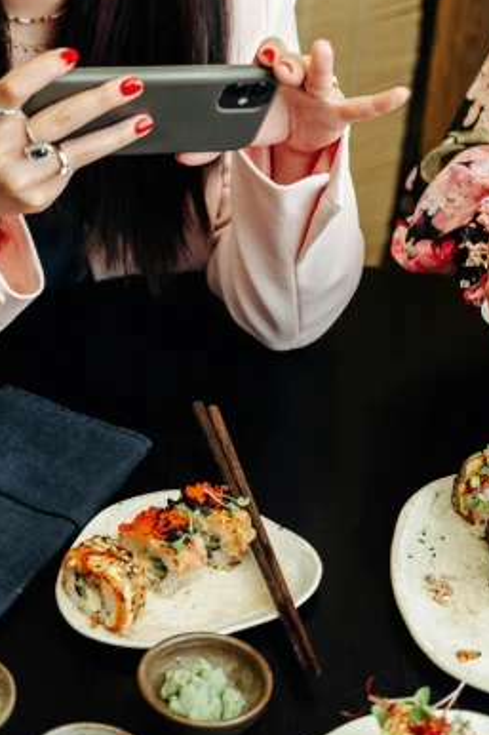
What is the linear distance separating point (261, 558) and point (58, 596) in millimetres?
203

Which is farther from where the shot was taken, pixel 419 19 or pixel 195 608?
pixel 419 19

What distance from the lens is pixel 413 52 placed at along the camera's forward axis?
3111mm

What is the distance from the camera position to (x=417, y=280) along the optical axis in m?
2.05

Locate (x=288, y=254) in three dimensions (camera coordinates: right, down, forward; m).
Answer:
(0.05, -0.14, 1.81)

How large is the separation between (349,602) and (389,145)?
1.90 meters

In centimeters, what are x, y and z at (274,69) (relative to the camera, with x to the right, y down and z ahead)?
(3, -32, 155)

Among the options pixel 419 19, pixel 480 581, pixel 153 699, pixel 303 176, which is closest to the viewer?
pixel 153 699

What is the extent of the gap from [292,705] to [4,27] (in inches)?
39.7

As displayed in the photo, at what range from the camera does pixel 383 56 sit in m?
3.08

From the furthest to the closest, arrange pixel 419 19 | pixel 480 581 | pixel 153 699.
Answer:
pixel 419 19, pixel 480 581, pixel 153 699

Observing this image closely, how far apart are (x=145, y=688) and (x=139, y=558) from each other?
0.21 metres

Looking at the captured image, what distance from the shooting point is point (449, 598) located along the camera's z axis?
1471 millimetres

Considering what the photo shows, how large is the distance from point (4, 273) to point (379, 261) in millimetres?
1807

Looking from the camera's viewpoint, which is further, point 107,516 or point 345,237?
point 345,237

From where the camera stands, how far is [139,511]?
155cm

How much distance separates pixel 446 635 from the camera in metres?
1.42

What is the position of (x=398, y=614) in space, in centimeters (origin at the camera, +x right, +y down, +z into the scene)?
(15, 24, 146)

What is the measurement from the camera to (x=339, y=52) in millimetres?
3023

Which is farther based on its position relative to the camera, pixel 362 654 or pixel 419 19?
pixel 419 19

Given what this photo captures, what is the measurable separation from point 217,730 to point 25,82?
0.61 m

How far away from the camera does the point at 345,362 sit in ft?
6.13

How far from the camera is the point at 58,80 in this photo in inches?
55.3
